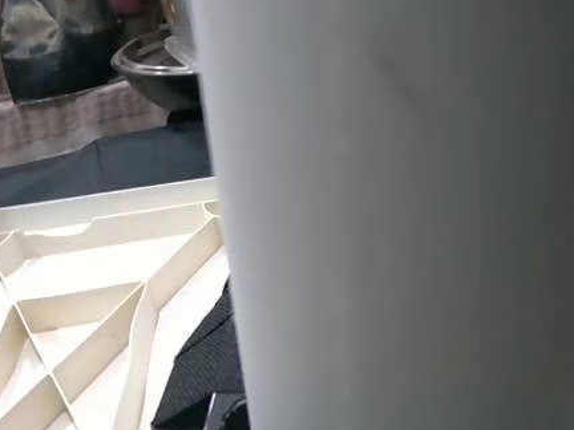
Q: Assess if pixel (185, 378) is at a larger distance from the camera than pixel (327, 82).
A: yes
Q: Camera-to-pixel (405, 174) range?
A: 4.4cm
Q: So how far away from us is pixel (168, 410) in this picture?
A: 7.3cm
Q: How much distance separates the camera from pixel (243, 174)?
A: 5.0cm
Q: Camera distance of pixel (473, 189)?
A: 4.4cm
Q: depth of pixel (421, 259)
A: 4.7cm
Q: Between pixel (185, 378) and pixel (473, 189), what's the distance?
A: 5.0cm
